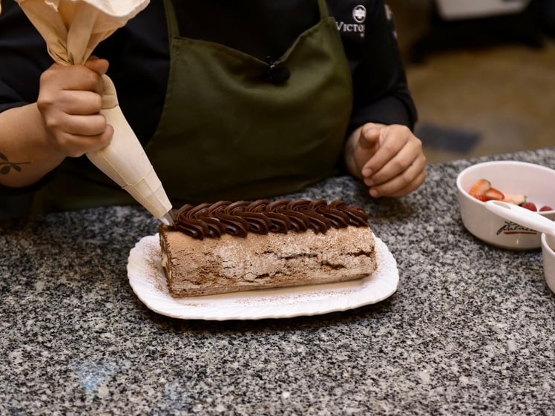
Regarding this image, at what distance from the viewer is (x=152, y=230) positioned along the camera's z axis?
1.05 meters

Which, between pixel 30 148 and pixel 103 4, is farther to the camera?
pixel 30 148

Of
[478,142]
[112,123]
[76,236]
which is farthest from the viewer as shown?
[478,142]

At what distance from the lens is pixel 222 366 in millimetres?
786

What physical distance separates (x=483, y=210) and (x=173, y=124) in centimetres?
50

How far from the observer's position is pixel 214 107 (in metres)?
1.08

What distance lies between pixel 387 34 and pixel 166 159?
0.51m

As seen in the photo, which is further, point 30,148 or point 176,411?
point 30,148

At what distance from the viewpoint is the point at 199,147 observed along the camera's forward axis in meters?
1.11

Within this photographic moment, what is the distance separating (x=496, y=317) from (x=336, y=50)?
1.80 ft

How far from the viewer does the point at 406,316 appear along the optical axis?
88cm

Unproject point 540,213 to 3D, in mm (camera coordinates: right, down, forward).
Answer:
(391, 8, 1004)

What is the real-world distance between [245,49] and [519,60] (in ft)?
9.64

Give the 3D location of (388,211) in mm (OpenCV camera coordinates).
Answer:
(186, 6, 1127)

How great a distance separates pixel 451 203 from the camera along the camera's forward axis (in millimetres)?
1144

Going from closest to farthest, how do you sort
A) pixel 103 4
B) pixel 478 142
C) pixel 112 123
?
pixel 103 4 < pixel 112 123 < pixel 478 142

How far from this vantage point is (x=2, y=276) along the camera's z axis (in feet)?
3.06

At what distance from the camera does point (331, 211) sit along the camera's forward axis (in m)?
0.94

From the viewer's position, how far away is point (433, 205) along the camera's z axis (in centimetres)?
114

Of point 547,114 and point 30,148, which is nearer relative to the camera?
point 30,148

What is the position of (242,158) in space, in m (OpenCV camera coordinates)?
(-0.06, -0.09, 1.15)

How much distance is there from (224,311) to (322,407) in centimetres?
18

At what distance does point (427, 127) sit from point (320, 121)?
2.00 meters
